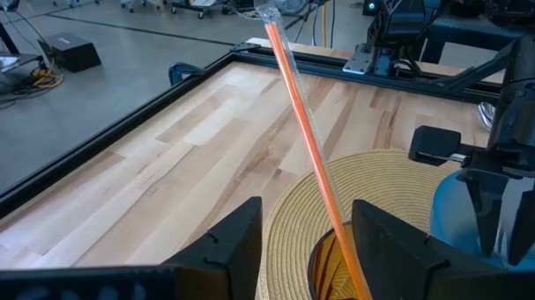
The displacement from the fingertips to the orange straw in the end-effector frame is 2 centimeters to the left, 7 centimeters up and 12 centimeters forward.
